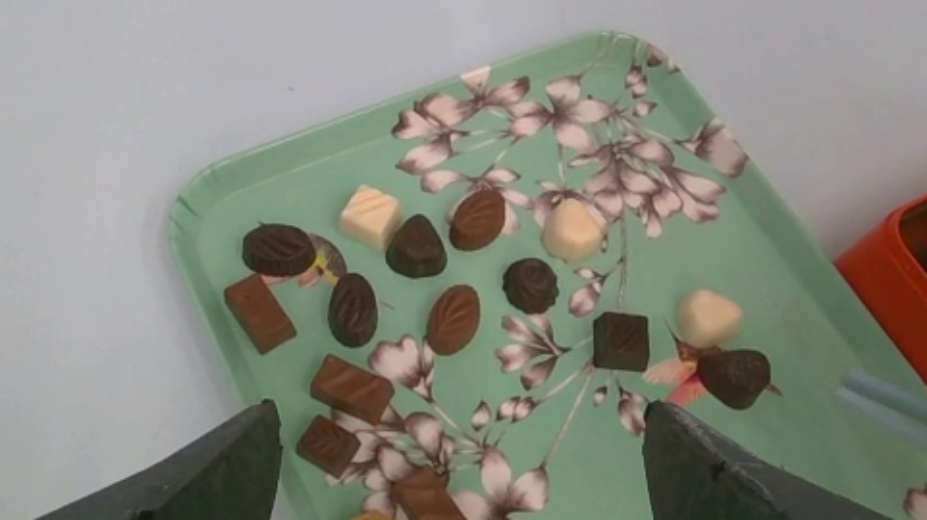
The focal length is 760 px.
1. Does the flowery green tray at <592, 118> lie on the left-hand or right-hand side of the gripper?
I'd say right.
2. How far must you still advance to be level with the dark heart-shaped chocolate at <417, 253>?
Something like 0.188 m.
3. How far to the left or right of where the gripper is pointing is the dark heart-shaped chocolate at <417, 253>?
Roughly 0.023 m to the left.
4. How far away from the viewer does the flowery green tray sit?
About 0.443 m from the camera.
